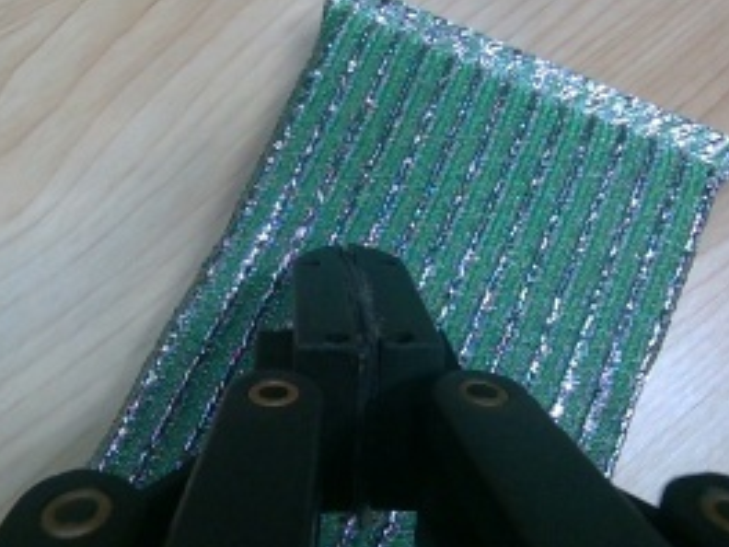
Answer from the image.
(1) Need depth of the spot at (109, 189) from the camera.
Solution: approx. 5.0 inches
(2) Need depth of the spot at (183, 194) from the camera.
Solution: approx. 5.1 inches
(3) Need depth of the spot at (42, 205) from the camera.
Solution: approx. 4.9 inches
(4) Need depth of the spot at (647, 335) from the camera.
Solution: approx. 5.1 inches
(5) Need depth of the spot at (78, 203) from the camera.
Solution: approx. 4.9 inches
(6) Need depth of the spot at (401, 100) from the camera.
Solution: approx. 5.4 inches
